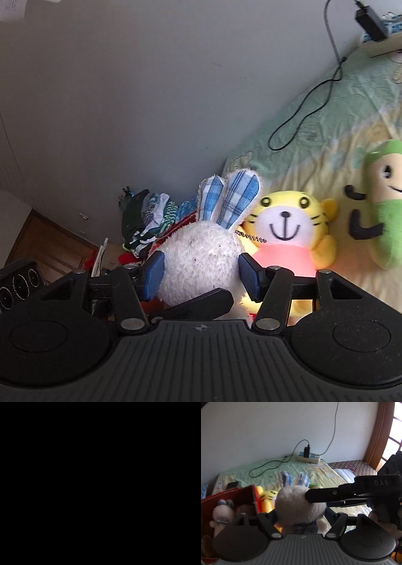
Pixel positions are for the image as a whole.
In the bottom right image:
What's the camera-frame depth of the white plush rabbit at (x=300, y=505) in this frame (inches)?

Approximately 4.2 inches.

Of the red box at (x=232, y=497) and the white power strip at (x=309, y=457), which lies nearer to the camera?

The red box sits closer.

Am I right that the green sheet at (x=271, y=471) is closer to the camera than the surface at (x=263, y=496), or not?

nope

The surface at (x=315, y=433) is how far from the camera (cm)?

Approximately 63.7 centimeters.

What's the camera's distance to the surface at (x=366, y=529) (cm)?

I'd say 6.0 centimeters.

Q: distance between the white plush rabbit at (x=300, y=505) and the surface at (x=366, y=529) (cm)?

Best guess: 7.5 centimeters.

